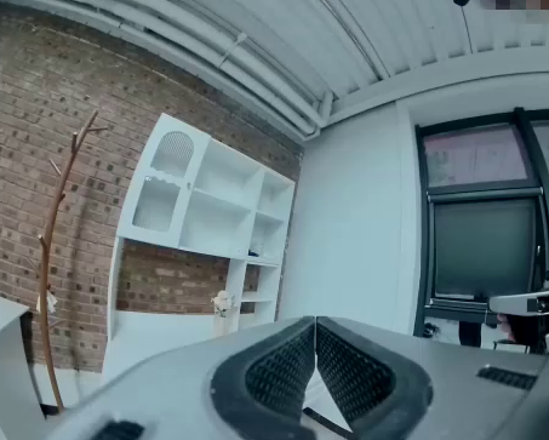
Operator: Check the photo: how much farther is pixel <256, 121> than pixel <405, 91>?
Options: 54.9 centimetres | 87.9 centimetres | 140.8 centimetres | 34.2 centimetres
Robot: 54.9 centimetres
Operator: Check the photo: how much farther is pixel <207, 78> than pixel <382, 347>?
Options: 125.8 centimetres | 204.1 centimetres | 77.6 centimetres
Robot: 125.8 centimetres
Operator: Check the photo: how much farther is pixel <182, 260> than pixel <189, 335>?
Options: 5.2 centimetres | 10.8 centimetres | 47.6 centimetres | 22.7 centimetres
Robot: 22.7 centimetres
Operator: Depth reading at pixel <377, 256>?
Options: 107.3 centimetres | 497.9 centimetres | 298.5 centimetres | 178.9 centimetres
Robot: 107.3 centimetres
